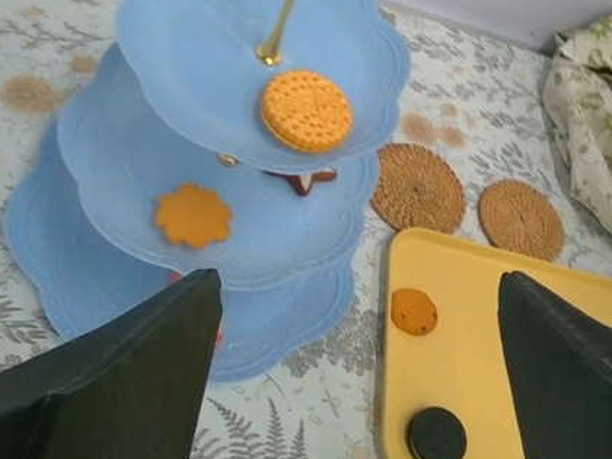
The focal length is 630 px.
Measured across, the round orange biscuit seen at [306, 110] comes to 47 mm.
To grasp the orange flower biscuit seen at [193, 214], the gripper must open about 43 mm.
Out of the dark sandwich biscuit seen at [436, 437] and the orange flower biscuit seen at [193, 214], the one further from the camera is the dark sandwich biscuit.
Measured in 3D, the distance from the orange flower biscuit seen at [193, 214] to the dark sandwich biscuit seen at [436, 437] is 248 mm.
The distance separating the round orange biscuit seen at [306, 110] and the light-blue three-tier stand seen at [187, 25] is roughly 80 mm.
